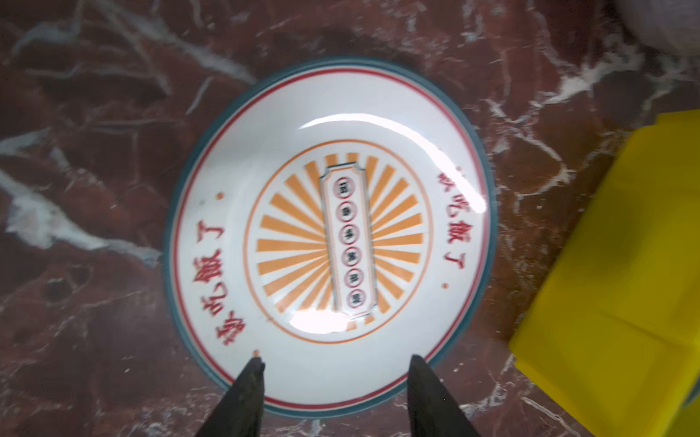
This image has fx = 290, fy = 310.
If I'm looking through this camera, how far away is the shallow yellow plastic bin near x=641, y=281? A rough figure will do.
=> 21 centimetres
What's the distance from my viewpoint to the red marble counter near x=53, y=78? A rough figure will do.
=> 12 centimetres
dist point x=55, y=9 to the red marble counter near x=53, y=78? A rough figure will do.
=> 3 centimetres
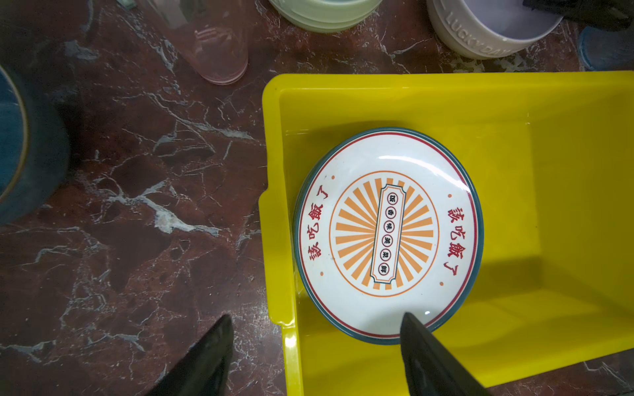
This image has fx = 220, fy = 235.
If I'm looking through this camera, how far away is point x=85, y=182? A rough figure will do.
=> 23 centimetres
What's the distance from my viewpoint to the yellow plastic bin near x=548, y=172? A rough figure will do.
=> 29 centimetres
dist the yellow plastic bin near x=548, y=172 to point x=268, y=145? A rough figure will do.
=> 36 centimetres
